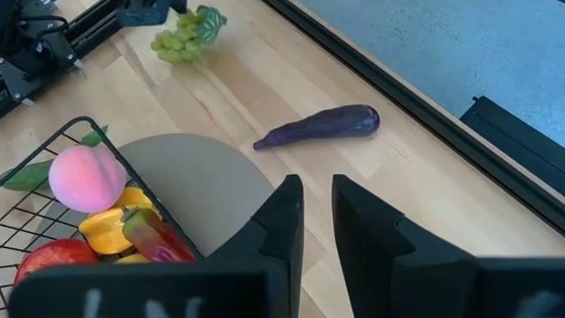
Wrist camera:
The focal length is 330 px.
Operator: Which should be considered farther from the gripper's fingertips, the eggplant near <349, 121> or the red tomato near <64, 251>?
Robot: The red tomato.
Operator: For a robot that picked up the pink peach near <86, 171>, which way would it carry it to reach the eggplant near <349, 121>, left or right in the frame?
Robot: Right.
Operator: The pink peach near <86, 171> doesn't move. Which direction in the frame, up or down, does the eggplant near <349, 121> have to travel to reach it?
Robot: Down.
